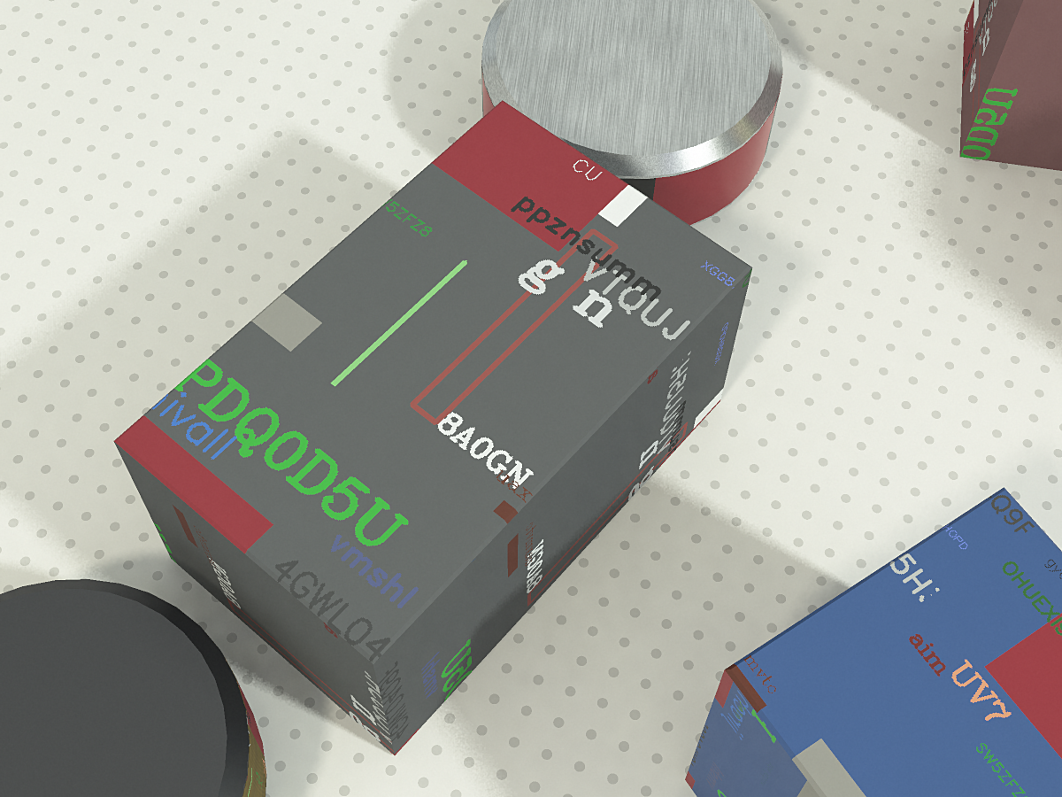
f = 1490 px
Would you say the surface at <306, 475> lies more than 20 cm from where the camera is?
=> yes
Say the depth of the box at <440, 416>.
=> 32.3 cm
Could you estimate how far the surface at <141, 398> is from the camera?
=> 39.8 cm
Which is more close to camera, the can at <644, 89> or the surface at <341, 623>?
=> the surface at <341, 623>
Work out how far the surface at <984, 50> is from the camera's viewpoint.
=> 42.8 cm
Check the photo: how much farther is the surface at <212, 635> than the surface at <903, 604>?
=> 7.6 cm
